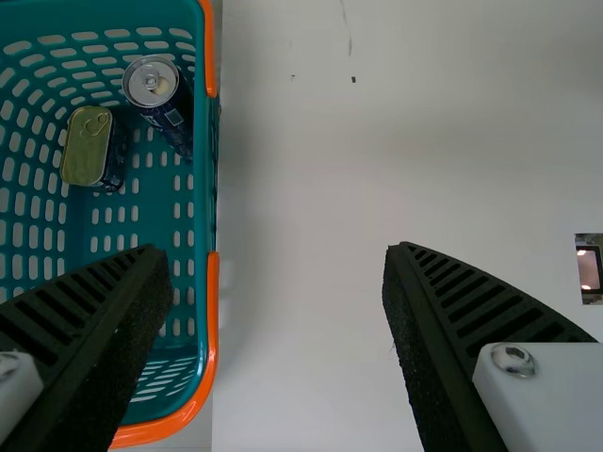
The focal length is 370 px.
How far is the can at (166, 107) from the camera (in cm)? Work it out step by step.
True size ≈ 5.1 cm
Edge pixels: (150, 123), (188, 87)
Size in the image = √((188 - 150)² + (123 - 87)²) = 52 px
Depth = focal length × true size / size in the image = 370 × 5.1 / 52 = 36.3 cm
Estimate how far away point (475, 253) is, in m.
0.32
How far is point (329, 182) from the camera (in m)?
0.33
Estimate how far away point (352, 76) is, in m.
0.35
